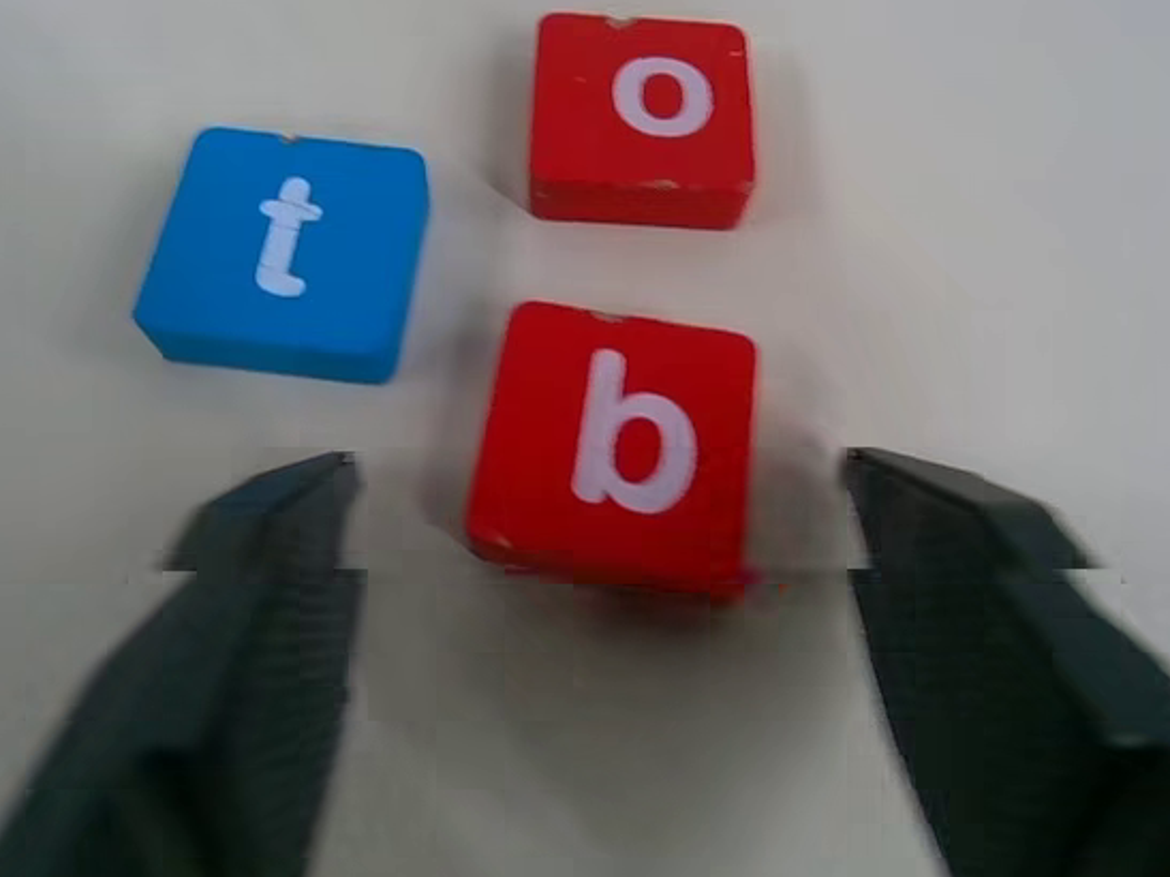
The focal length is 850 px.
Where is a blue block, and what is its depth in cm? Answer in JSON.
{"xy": [285, 257], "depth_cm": 10.3}
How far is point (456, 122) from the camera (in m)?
0.123
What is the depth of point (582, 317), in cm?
10.0
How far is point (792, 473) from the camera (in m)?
0.104
